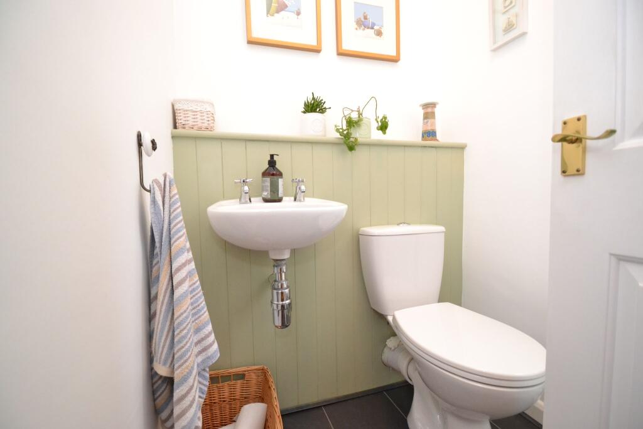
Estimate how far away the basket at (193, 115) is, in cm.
98.2
